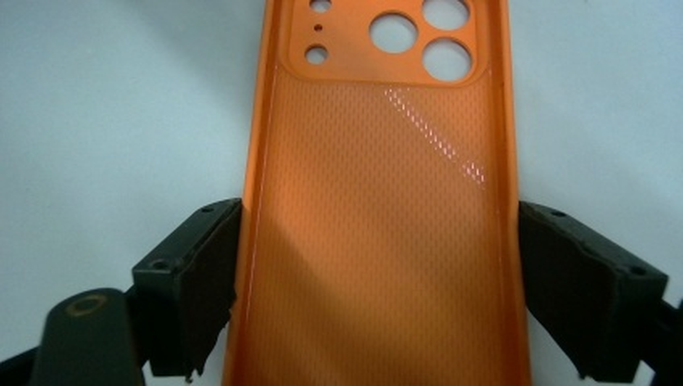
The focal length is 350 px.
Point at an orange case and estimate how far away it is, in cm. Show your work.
Pixel: (380, 303)
Edge pixels: (245, 193), (516, 193)
Apparent span = 516 − 245 = 271 px
Real span ≈ 6.7 cm
Depth = focal length × real span ÷ apparent span = 350 × 6.7 ÷ 271 = 8.7 cm
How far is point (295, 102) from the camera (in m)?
0.10
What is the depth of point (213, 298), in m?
0.07
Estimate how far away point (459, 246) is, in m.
0.09
